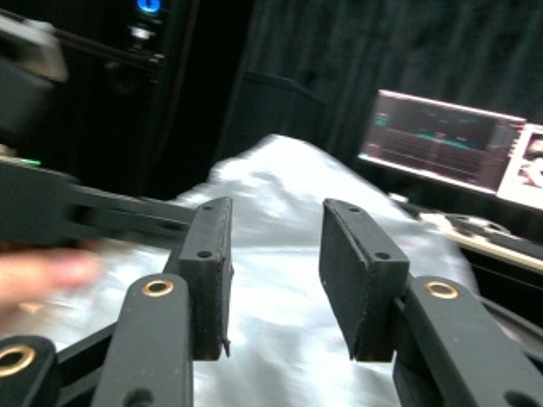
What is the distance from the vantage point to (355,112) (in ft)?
6.92

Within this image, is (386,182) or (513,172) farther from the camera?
(386,182)

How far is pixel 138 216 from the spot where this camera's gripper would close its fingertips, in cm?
7.3

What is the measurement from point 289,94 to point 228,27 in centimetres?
36.8

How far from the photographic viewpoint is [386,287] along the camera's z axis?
0.249 ft

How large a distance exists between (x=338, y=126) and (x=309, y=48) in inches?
19.81

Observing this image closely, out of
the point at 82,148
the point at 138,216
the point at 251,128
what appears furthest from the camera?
the point at 251,128

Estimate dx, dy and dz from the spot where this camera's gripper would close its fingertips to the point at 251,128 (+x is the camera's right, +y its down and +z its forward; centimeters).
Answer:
(-9.0, -34.2, 152.3)

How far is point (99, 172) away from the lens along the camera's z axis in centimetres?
148.2

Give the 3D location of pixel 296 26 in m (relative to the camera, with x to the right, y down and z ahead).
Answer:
(0.145, -1.065, 2.220)

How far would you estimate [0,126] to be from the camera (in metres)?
0.14

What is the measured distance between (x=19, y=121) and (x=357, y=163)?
2.07 m

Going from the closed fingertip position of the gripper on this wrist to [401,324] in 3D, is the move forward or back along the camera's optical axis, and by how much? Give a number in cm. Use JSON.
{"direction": "back", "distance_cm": 3.9}

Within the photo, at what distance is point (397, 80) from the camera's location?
200.7 centimetres

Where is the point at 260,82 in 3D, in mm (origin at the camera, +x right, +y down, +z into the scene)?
(-50, -526, 1596)

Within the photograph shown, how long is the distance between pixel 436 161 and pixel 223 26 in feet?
3.67

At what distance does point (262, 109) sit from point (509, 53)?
120.7cm

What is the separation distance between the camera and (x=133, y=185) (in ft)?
5.03

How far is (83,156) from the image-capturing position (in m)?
1.41

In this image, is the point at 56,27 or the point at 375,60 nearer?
the point at 56,27

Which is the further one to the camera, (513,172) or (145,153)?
(513,172)

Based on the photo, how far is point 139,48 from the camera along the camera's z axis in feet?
4.38

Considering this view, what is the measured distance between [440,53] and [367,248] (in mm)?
2158

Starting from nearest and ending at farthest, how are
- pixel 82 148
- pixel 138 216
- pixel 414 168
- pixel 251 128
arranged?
1. pixel 138 216
2. pixel 82 148
3. pixel 251 128
4. pixel 414 168

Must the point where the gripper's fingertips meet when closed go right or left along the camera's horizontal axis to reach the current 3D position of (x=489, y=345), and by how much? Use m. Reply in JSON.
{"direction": "right", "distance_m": 0.032}

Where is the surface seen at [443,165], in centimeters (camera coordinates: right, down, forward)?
(78.3, -17.5, 173.8)

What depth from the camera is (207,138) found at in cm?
149.5
